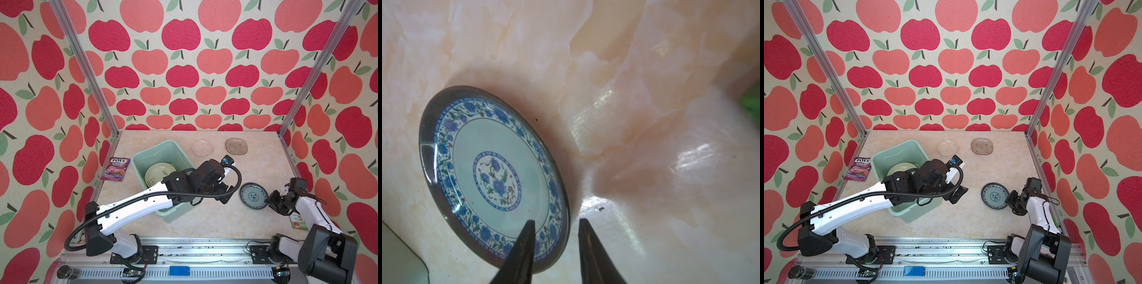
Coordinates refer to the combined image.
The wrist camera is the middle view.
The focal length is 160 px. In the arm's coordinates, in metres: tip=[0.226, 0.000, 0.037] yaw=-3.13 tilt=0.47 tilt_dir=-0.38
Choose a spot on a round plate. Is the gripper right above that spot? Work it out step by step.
Round plate: pixel (493, 178)
Spot straight below the gripper: (563, 211)
Error right in the picture ≈ -0.065 m
Error up in the picture ≈ 0.006 m
Picture right, in the arm's axes = (cos(yaw), sin(yaw)) = (cos(-3.13), sin(-3.13)) = (-1.000, -0.012)
Picture up, in the arm's axes = (-sin(yaw), cos(yaw)) = (0.012, -1.000)
Move = error right * picture right + error up * picture up = -0.065 * (-1.000, -0.012) + 0.006 * (0.012, -1.000) = (0.065, -0.005) m
Target = tip + move = (0.226, 0.000) + (0.065, -0.005) = (0.291, -0.005) m
Distance to move = sqrt(0.065^2 + (-0.005)^2) = 0.065 m
Lined up (within 0.02 m)? 0.065 >= 0.02, so no
